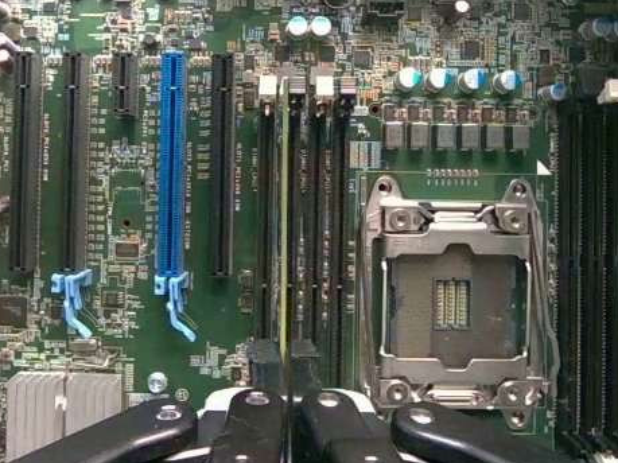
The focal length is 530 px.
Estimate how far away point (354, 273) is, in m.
0.221
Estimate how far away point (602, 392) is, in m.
0.217
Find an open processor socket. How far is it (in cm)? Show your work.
Position in the image: (453, 296)
Endpoints: (362, 300), (545, 304)
Apparent size = sqrt((545 - 362)^2 + (304 - 300)^2) = 183 px
Real size: about 7.7 cm
Depth = focal length * real size / apparent size = 530 * 7.7 / 183 = 22.3 cm
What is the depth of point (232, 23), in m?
0.226
